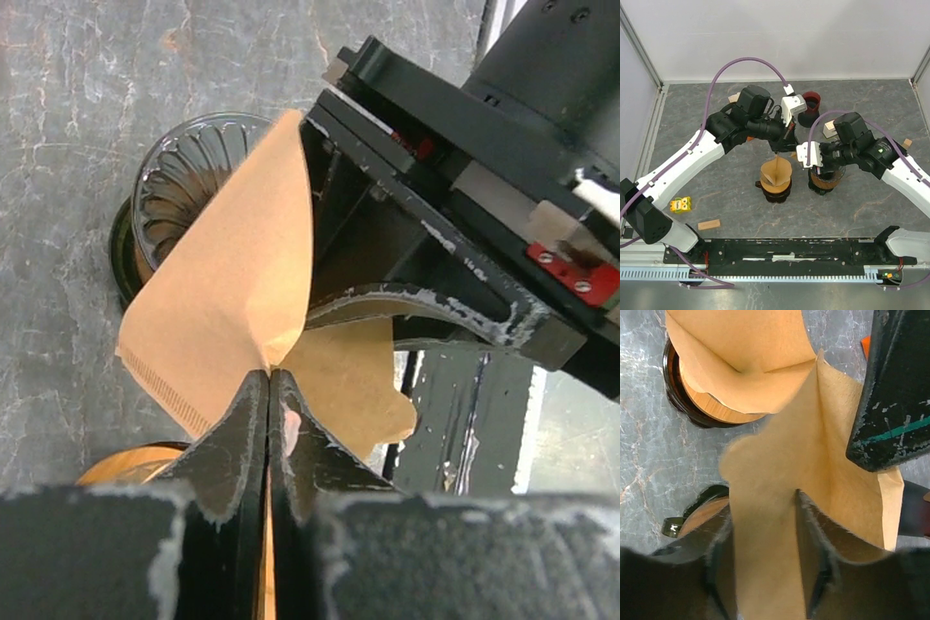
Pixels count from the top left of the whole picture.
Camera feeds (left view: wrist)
which farther the brown paper cone filter seen at (230, 291) or point (447, 280)	the brown paper cone filter seen at (230, 291)
Euclidean distance point (184, 376) to the brown paper cone filter seen at (230, 291)	3.5 cm
point (13, 98) depth	38.9 cm
